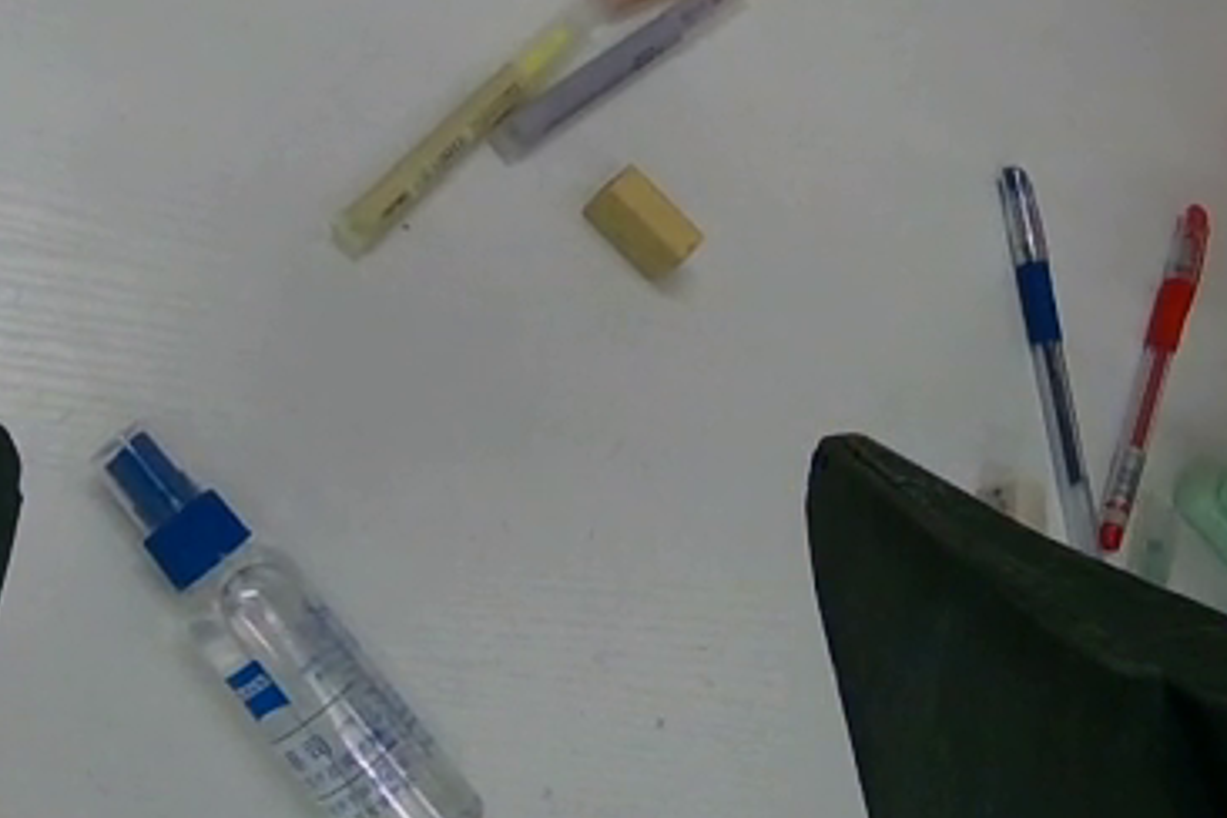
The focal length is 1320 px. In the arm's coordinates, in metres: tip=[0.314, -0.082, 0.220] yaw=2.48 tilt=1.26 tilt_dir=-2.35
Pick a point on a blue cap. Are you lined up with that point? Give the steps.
Blue cap: pixel (196, 541)
Spot straight below the gripper: (133, 637)
Gap right in the picture ≈ 0.009 m
Gap up in the picture ≈ 0.021 m
Picture right, in the arm's axes = (cos(yaw), sin(yaw)) = (cos(2.48), sin(2.48)) = (-0.789, 0.614)
Picture up, in the arm's axes = (-sin(yaw), cos(yaw)) = (-0.614, -0.789)
Move = gap right * picture right + gap up * picture up = 0.009 * (-0.789, 0.614) + 0.021 * (-0.614, -0.789) = (-0.020, -0.011) m
Goal = tip + move = (0.314, -0.082) + (-0.020, -0.011) = (0.294, -0.093) m
Length of the move = sqrt((-0.020)^2 + (-0.011)^2) = 0.023 m
Lined up (within 0.02 m)? 0.023 >= 0.02, so no
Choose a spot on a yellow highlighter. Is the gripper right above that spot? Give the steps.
Yellow highlighter: pixel (457, 135)
Spot straight below the gripper: (133, 637)
Gap right in the picture ≈ 0.080 m
Gap up in the picture ≈ 0.151 m
Picture right, in the arm's axes = (cos(yaw), sin(yaw)) = (cos(2.48), sin(2.48)) = (-0.789, 0.614)
Picture up, in the arm's axes = (-sin(yaw), cos(yaw)) = (-0.614, -0.789)
Move = gap right * picture right + gap up * picture up = 0.080 * (-0.789, 0.614) + 0.151 * (-0.614, -0.789) = (-0.156, -0.070) m
Goal = tip + move = (0.314, -0.082) + (-0.156, -0.070) = (0.158, -0.152) m
Length of the move = sqrt((-0.156)^2 + (-0.070)^2) = 0.171 m
Lined up (within 0.02 m)? 0.171 >= 0.02, so no
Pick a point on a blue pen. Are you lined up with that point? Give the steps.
Blue pen: pixel (1034, 336)
Spot straight below the gripper: (133, 637)
Gap right in the picture ≈ 0.298 m
Gap up in the picture ≈ 0.115 m
Picture right, in the arm's axes = (cos(yaw), sin(yaw)) = (cos(2.48), sin(2.48)) = (-0.789, 0.614)
Picture up, in the arm's axes = (-sin(yaw), cos(yaw)) = (-0.614, -0.789)
Move = gap right * picture right + gap up * picture up = 0.298 * (-0.789, 0.614) + 0.115 * (-0.614, -0.789) = (-0.306, 0.092) m
Goal = tip + move = (0.314, -0.082) + (-0.306, 0.092) = (0.008, 0.010) m
Length of the move = sqrt((-0.306)^2 + 0.092^2) = 0.320 m
Lined up (within 0.02 m)? 0.320 >= 0.02, so no
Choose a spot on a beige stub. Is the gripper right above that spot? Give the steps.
Beige stub: pixel (641, 222)
Spot straight below the gripper: (133, 637)
Gap right in the picture ≈ 0.135 m
Gap up in the picture ≈ 0.126 m
Picture right, in the arm's axes = (cos(yaw), sin(yaw)) = (cos(2.48), sin(2.48)) = (-0.789, 0.614)
Picture up, in the arm's axes = (-sin(yaw), cos(yaw)) = (-0.614, -0.789)
Move = gap right * picture right + gap up * picture up = 0.135 * (-0.789, 0.614) + 0.126 * (-0.614, -0.789) = (-0.184, -0.017) m
Goal = tip + move = (0.314, -0.082) + (-0.184, -0.017) = (0.130, -0.099) m
Length of the move = sqrt((-0.184)^2 + (-0.017)^2) = 0.185 m
Lined up (within 0.02 m)? 0.185 >= 0.02, so no
